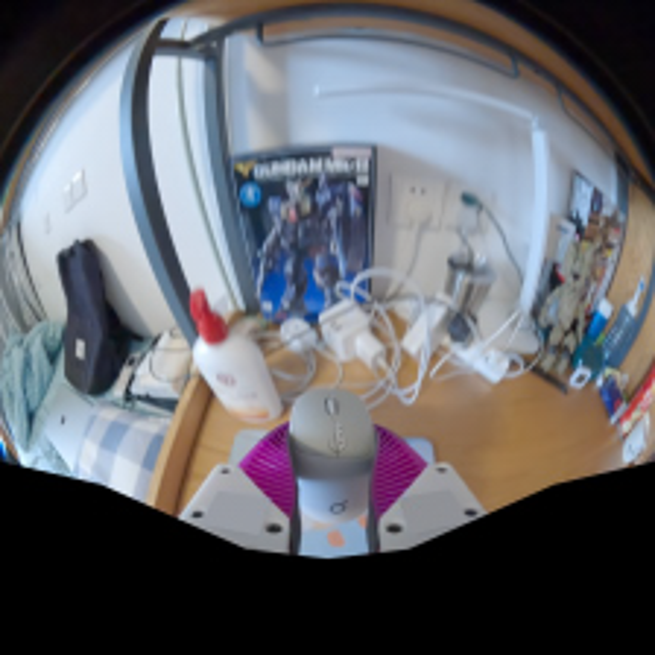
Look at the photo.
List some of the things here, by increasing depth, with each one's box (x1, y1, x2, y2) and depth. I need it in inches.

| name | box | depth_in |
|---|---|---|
| white bottle | [190, 289, 284, 424] | 9.6 |
| Gundam model box | [231, 146, 374, 322] | 12.5 |
| white power adapter | [401, 304, 447, 360] | 12.8 |
| white wall socket | [389, 175, 444, 231] | 13.8 |
| metal cup | [444, 254, 497, 316] | 13.8 |
| white wall socket | [442, 181, 497, 234] | 14.0 |
| white power adapter | [319, 298, 386, 368] | 14.4 |
| white cable | [251, 330, 316, 404] | 14.7 |
| white power adapter | [281, 319, 319, 354] | 16.6 |

